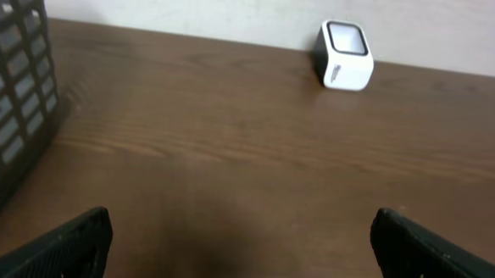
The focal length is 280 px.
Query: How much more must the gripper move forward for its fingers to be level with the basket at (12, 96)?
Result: 13.7 centimetres.
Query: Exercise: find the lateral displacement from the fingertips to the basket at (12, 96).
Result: Left 18.3 centimetres.
